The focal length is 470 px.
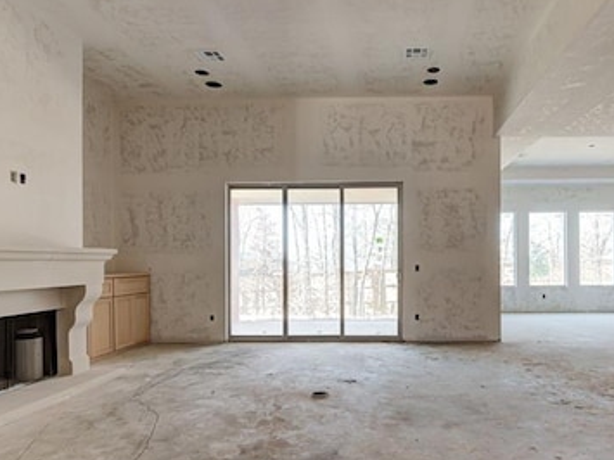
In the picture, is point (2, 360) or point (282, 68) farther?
point (282, 68)

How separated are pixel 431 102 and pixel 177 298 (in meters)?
4.51

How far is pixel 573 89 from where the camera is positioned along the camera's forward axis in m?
4.40

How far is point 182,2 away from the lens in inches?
177

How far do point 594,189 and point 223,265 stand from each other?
8609mm

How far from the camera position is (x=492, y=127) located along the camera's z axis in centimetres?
637

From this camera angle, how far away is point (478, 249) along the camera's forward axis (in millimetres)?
6300

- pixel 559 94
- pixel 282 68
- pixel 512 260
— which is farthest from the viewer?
pixel 512 260

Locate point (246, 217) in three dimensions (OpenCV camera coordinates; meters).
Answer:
(-0.82, -0.16, 7.15)

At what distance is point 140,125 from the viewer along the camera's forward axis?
284 inches

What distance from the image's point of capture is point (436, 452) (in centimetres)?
255

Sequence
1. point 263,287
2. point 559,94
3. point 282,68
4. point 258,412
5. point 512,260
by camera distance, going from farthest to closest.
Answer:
point 512,260 > point 263,287 > point 282,68 > point 559,94 > point 258,412

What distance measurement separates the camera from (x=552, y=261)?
10.2 metres

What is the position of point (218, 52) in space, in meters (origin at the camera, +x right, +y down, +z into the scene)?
(-0.89, -1.89, 5.49)

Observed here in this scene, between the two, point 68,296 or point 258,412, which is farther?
point 68,296

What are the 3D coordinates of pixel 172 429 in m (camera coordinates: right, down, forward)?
(-0.87, 1.34, 3.21)

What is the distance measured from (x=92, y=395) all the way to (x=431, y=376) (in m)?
2.99

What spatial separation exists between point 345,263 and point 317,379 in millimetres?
2590

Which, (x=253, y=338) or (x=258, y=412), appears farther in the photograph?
(x=253, y=338)

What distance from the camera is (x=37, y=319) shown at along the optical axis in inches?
194

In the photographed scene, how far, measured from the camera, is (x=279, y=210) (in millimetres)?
6988

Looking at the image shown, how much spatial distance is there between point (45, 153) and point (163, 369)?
2.33 meters

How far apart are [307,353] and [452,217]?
2743mm
